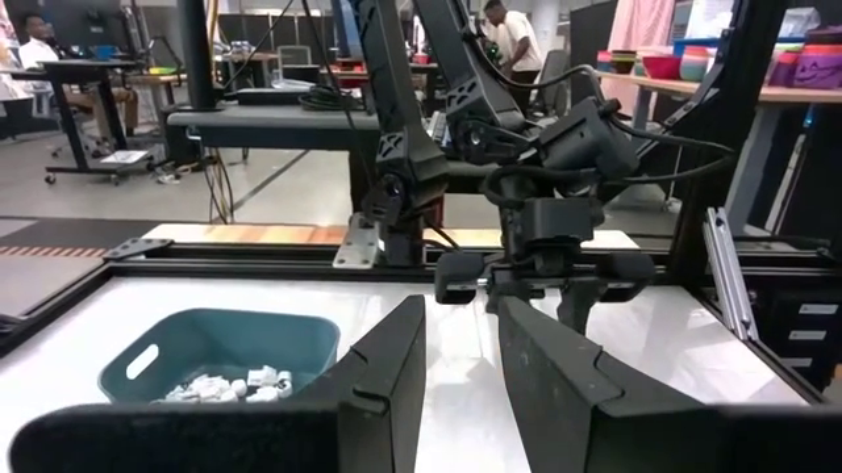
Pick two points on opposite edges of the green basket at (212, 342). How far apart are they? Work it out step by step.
Physical size ≈ 15.7 cm
Edge pixels: (113, 360), (337, 342)
Size in pixels = √((337 − 113)² + (360 − 342)²) = 225 px
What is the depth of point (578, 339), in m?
0.079
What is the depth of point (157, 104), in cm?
398.3
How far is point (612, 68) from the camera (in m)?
2.645
